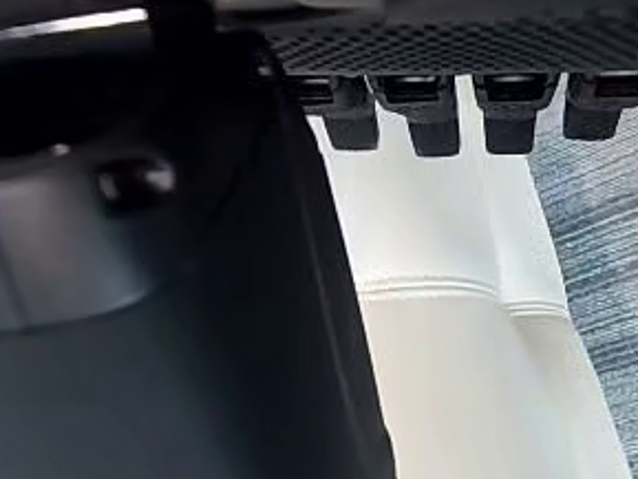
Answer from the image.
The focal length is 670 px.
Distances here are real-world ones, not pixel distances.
Distance from the point at 464,58 to the point at 327,296? Reply in plain English. I get 3.5cm.
hey which is further back, the point at 252,186 or the point at 433,440
Reply in plain English. It would be the point at 433,440.
How far does the point at 252,186 sit from the point at 433,440? Reply in plain English. About 25.4cm apart.
What distance separates the point at 305,98 from the camera? Reply in plain English. The point at 305,98 sits about 9.1cm away.
How much more distant from the viewpoint is the point at 535,232 than the point at 416,186? Reply in plain English. 17.6cm, approximately.
Give me the range from the camera to the point at 327,296. Reply in plain English. Roughly 6.5cm.
Give me the depth of the point at 464,58. Reply in plain English. About 7.9cm from the camera.
